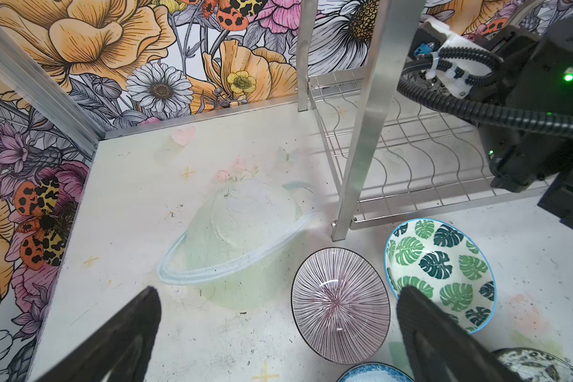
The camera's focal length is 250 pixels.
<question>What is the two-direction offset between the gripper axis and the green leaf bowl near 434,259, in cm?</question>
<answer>right 21.8 cm, down 17.9 cm</answer>
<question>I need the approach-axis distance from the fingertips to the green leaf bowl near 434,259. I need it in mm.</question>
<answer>about 186 mm</answer>
